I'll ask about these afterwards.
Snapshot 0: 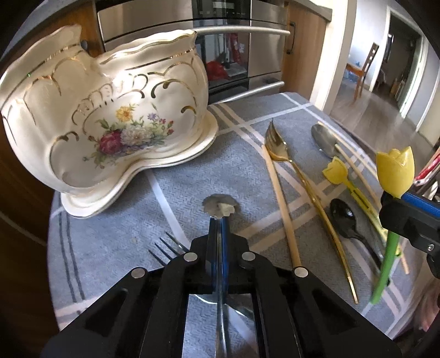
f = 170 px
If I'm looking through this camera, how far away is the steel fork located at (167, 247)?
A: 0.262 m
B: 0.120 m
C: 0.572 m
B
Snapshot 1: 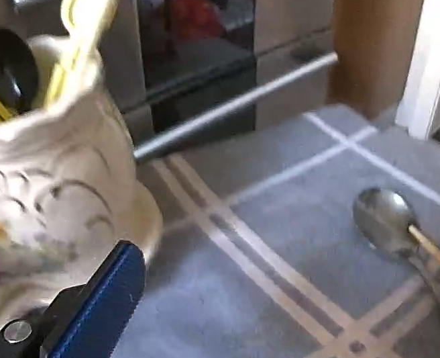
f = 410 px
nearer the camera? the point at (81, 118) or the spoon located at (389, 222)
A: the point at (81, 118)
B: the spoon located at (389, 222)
A
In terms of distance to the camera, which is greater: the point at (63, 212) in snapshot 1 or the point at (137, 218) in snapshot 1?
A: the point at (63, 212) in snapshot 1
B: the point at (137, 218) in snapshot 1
B
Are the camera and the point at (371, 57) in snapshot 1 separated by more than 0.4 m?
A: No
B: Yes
B
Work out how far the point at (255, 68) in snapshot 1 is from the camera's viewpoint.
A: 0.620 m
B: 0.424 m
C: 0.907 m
A
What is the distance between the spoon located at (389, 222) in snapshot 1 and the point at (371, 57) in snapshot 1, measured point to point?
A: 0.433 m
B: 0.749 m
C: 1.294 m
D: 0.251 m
B
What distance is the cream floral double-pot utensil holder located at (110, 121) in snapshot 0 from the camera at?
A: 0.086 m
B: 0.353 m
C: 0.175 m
A
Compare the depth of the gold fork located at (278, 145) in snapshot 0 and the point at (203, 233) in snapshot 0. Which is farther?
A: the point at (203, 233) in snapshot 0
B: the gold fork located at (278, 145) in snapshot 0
B
